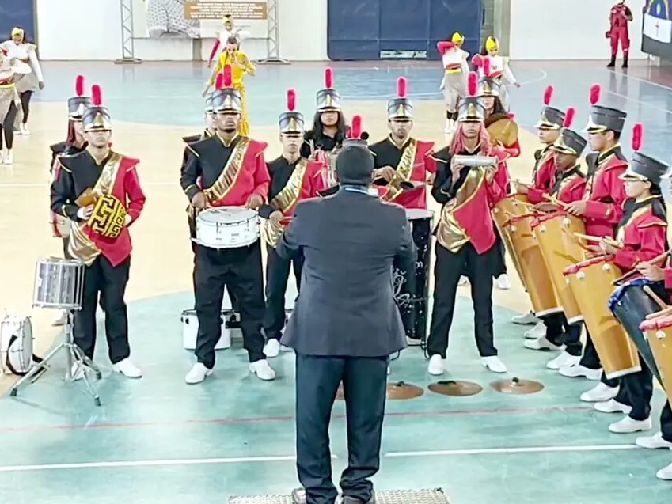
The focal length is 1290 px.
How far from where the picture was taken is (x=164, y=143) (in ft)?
72.5

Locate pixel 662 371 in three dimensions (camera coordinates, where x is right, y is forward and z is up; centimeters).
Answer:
(192, 752, -70)

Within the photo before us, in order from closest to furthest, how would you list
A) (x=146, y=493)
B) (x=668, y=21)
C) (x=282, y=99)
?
1. (x=146, y=493)
2. (x=282, y=99)
3. (x=668, y=21)

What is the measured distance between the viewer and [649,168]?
8701 mm

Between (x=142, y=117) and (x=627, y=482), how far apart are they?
719 inches

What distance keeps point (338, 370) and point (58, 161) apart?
157 inches

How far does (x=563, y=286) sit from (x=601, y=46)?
3116 centimetres

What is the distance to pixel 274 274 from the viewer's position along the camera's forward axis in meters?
10.8

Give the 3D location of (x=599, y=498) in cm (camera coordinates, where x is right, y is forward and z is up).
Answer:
(166, 804, -155)

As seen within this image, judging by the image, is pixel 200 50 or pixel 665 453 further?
pixel 200 50

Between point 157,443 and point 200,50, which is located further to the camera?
point 200,50

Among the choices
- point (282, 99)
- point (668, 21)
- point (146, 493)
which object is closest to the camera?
point (146, 493)

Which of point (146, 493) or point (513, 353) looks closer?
point (146, 493)

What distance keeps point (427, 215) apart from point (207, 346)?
2092 millimetres

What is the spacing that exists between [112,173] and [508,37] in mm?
31073

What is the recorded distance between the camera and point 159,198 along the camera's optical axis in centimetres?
1744

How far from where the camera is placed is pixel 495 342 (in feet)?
37.7

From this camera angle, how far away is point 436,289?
407 inches

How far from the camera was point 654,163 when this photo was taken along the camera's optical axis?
870 cm

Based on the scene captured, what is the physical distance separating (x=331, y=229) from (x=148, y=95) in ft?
74.6

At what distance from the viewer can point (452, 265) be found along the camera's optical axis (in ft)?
33.4

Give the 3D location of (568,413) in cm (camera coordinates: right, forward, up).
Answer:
(175, 962, -121)

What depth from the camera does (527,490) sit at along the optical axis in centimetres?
820
